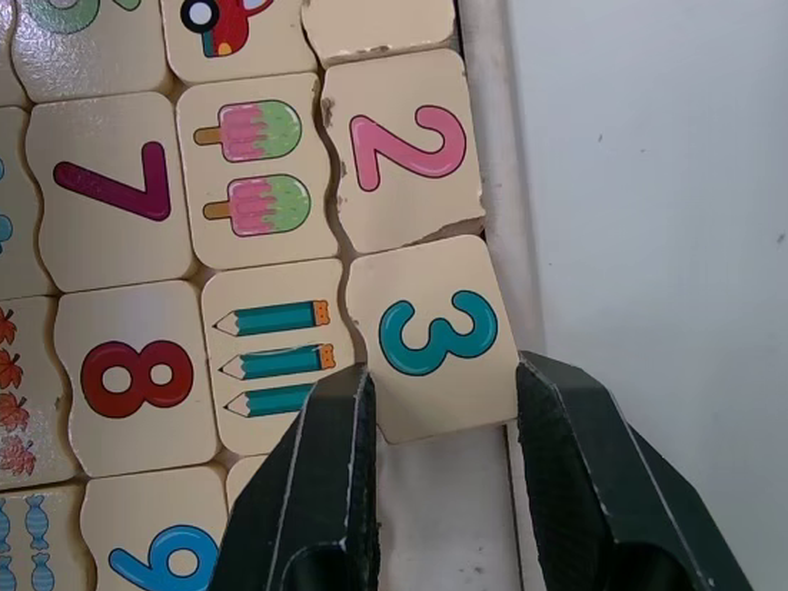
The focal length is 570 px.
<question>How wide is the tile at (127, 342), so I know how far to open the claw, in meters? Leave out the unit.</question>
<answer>0.026</answer>
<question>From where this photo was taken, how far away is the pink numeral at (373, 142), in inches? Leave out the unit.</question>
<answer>4.3</answer>
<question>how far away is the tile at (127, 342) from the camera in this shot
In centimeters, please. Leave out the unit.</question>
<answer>10.8</answer>
